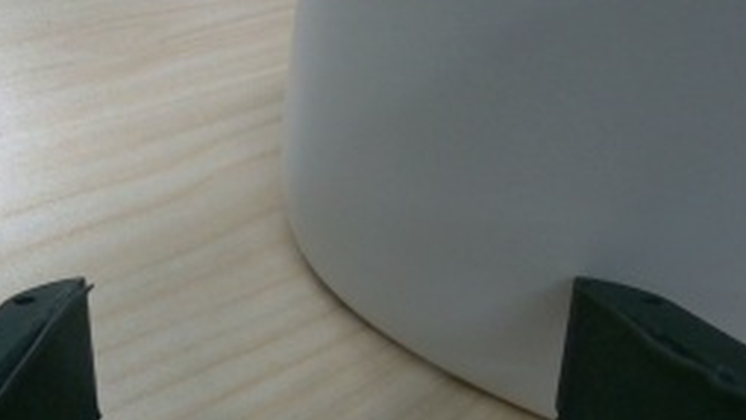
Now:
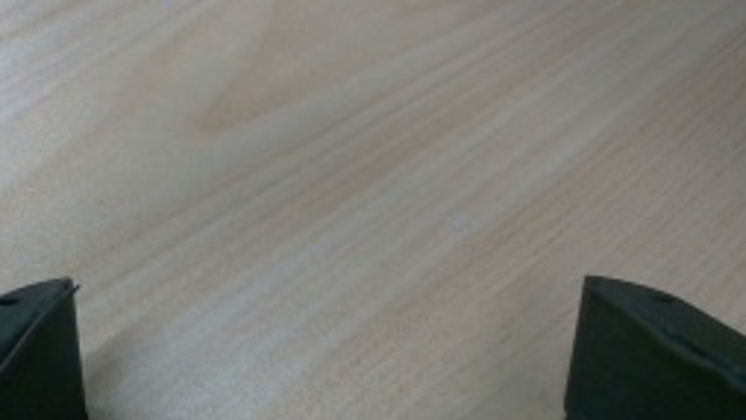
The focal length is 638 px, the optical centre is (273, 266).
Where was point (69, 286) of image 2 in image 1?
on the gripper
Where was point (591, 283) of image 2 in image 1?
on the gripper
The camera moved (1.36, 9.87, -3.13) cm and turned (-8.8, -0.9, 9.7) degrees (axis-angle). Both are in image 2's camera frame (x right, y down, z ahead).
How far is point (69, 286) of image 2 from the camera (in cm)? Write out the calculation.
Same point in image 1: it moves with the camera, so can't triangulate
Depth ≈ 8.5 cm
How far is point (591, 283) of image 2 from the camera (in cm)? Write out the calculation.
Same point in image 1: it moves with the camera, so can't triangulate
Depth ≈ 8.5 cm
